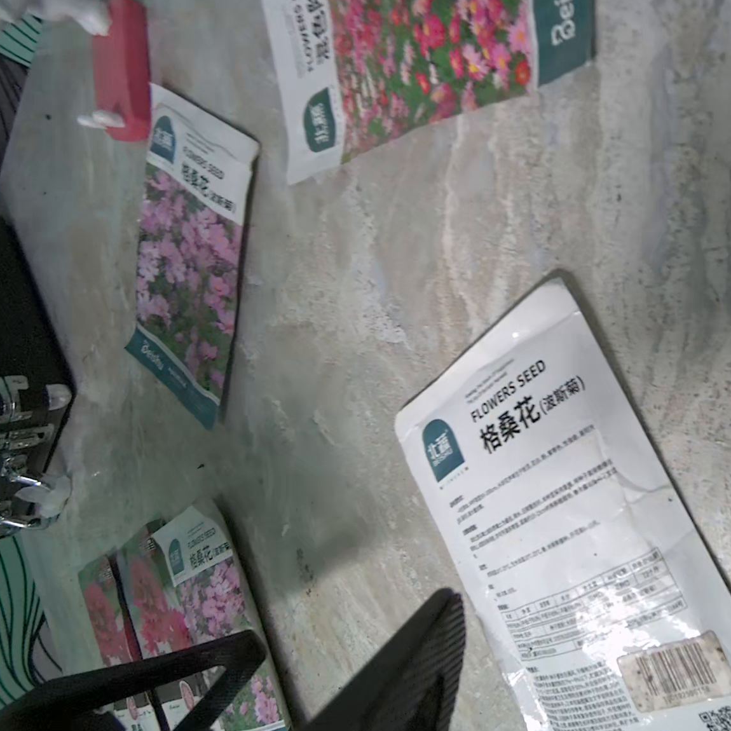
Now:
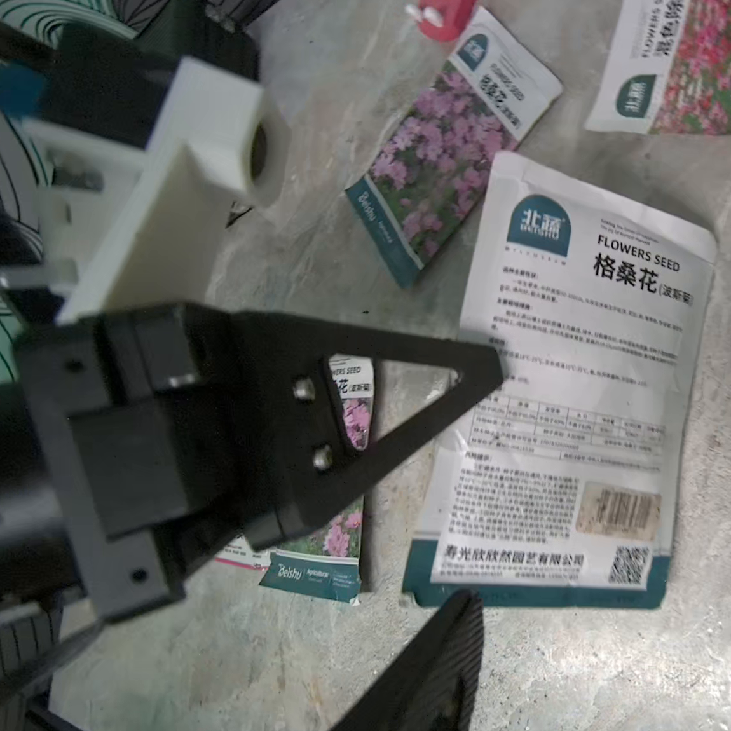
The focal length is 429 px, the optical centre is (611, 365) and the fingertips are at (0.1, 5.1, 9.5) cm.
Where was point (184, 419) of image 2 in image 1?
out of view
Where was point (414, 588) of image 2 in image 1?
out of view
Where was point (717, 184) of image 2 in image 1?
[429, 191]
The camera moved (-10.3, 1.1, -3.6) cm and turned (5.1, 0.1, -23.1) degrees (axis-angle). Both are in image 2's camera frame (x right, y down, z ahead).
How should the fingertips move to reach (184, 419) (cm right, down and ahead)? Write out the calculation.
Match in image 1: out of view, so can't triangulate
Depth by eye ≈ 10.8 cm
Right of the camera = (x − centre x) × depth / focal length = (184 − 611) × 10.8 / 429 = -10.7 cm
Down from the camera = (y − centre y) × depth / focal length = (419 − 365) × 10.8 / 429 = 1.4 cm
Offset = (right, down, depth) − fingertips = (-10.7, 1.4, 10.8) − (0.1, 5.1, 9.5) = (-10.8, -3.7, 1.3) cm
Is that point where the fingertips would close? no
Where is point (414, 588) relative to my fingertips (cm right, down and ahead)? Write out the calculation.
Match in image 1: out of view, so can't triangulate
Depth by eye ≈ 17.0 cm
Right of the camera ≈ -7.9 cm
Down from the camera ≈ 8.3 cm
Offset = (right, down, depth) − fingertips = (-7.9, 8.3, 17.0) − (0.1, 5.1, 9.5) = (-8.0, 3.2, 7.5) cm
Is that point where the fingertips would close? no
